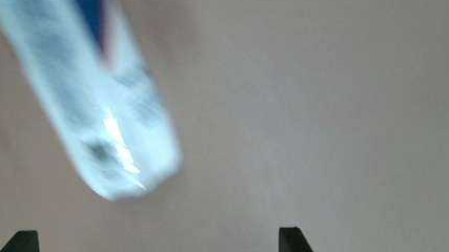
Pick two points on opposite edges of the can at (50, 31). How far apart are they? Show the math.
Real span ≈ 6.3 cm
Edges: (13, 49), (115, 2)
Span in pixels = √((115 − 13)² + (49 − 2)²) = 112 px
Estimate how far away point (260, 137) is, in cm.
33.6
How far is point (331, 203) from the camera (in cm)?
35.4
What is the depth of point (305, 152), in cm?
34.1
